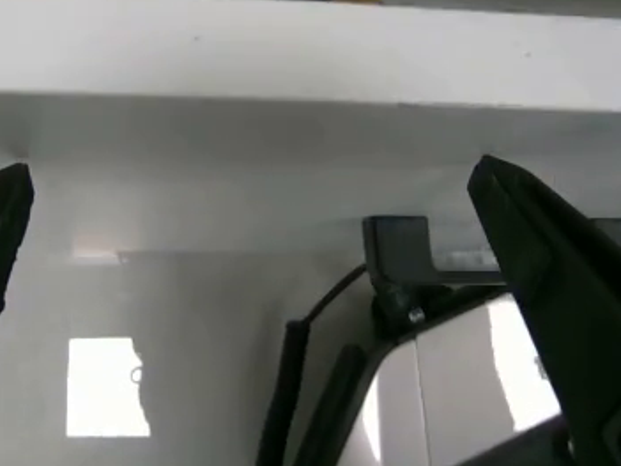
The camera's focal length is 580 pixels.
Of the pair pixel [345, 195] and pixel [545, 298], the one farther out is pixel [345, 195].
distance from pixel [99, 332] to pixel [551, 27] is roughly 0.53 m
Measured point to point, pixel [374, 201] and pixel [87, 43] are 0.10 m apart.
